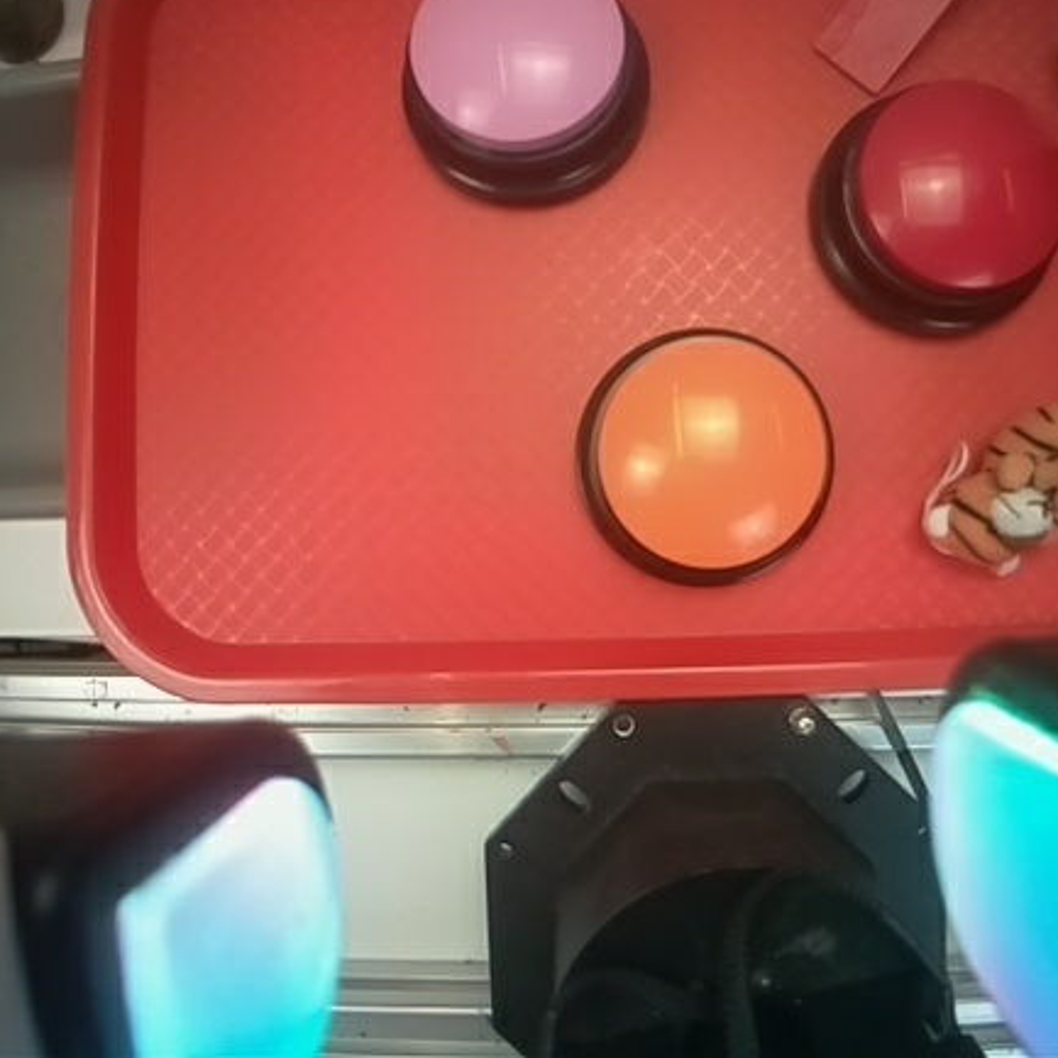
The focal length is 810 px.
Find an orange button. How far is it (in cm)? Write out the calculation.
Position in the image: (707, 448)
Edge pixels: (580, 458), (831, 458)
Span in the image = 831 − 580 = 251 px
Actual span ≈ 8.3 cm
Depth = focal length × actual span / span in the image = 810 × 8.3 / 251 = 26.8 cm
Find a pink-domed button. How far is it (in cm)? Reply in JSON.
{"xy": [526, 57], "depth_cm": 26.1}
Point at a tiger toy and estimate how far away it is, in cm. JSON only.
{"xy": [1025, 489], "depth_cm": 25.9}
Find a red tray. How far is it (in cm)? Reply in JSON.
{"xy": [272, 572], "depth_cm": 28.3}
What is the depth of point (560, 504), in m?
0.287
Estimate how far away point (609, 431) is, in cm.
26.1
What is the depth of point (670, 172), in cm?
29.4
